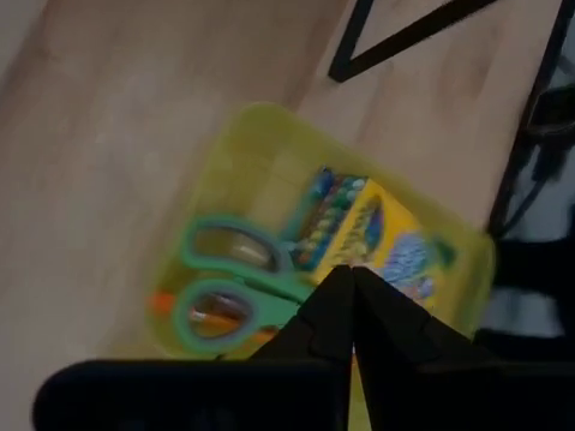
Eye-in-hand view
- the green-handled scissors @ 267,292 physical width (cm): 7
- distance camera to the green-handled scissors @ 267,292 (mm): 231
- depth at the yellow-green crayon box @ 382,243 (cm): 25
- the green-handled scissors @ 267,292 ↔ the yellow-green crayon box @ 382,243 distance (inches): 3
